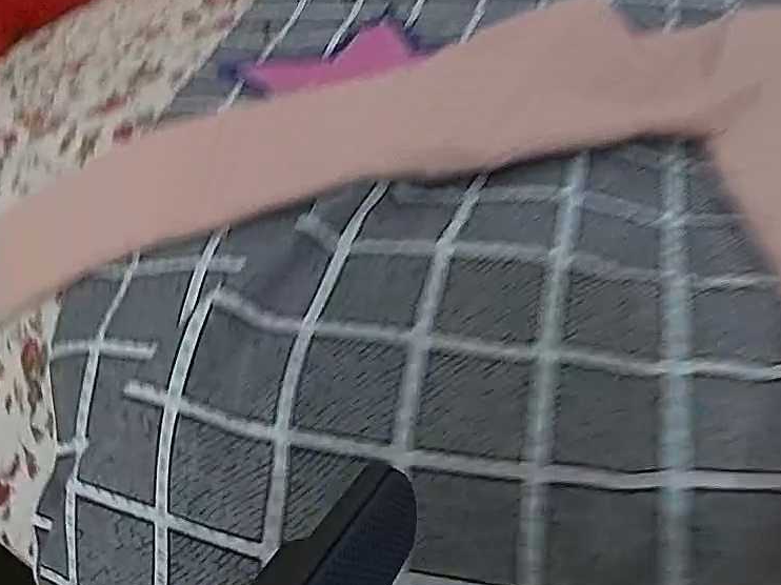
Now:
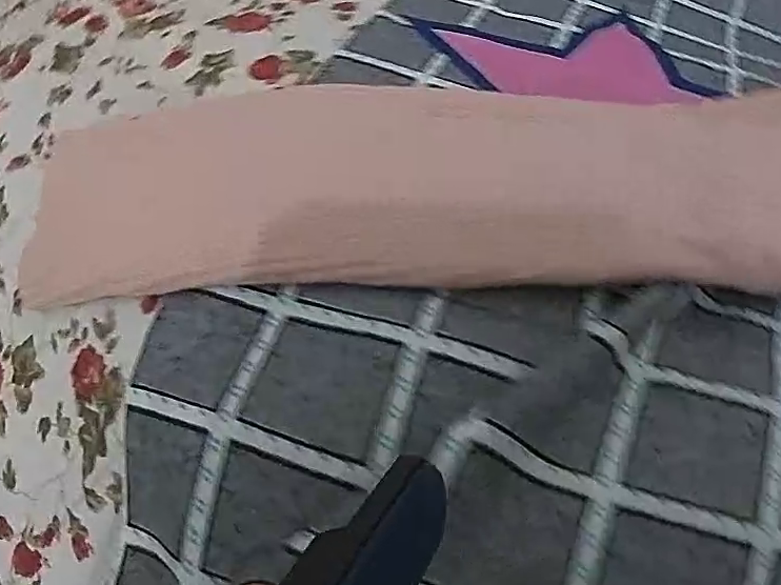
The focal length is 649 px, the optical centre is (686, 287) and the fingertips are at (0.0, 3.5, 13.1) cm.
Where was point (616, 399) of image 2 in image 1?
[326, 269]
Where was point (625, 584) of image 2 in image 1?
[317, 389]
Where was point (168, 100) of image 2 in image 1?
[63, 173]
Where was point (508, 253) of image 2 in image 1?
[259, 194]
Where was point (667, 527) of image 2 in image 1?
[346, 344]
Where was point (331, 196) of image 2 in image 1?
[158, 195]
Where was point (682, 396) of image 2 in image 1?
[367, 258]
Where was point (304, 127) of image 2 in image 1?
[144, 161]
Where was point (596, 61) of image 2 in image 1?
[352, 54]
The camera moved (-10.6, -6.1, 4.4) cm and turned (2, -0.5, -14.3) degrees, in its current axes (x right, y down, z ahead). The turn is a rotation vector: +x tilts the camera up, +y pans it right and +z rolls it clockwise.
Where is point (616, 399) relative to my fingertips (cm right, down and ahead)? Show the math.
In image 1: (326, 269)
Lens distortion: too large to triangulate
Depth by eye ≈ 16.6 cm
Right of the camera = (x - centre x) · depth / focal length = (616 - 686) · 16.6 / 649 = -1.8 cm
Down from the camera = (y - centre y) · depth / focal length = (399 - 287) · 16.6 / 649 = 2.9 cm
Offset = (right, down, depth) - fingertips = (-1.8, 2.9, 16.6) - (0.0, 3.5, 13.1) = (-1.8, -0.6, 3.5) cm
Between the fingers? no
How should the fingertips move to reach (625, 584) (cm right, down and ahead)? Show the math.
In image 1: (317, 389)
Lens distortion: too large to triangulate
Depth by eye ≈ 13.9 cm
Right of the camera ≈ -1.4 cm
Down from the camera ≈ 6.9 cm
Offset = (right, down, depth) - fingertips = (-1.4, 6.9, 13.9) - (0.0, 3.5, 13.1) = (-1.4, 3.4, 0.8) cm
Between the fingers? no
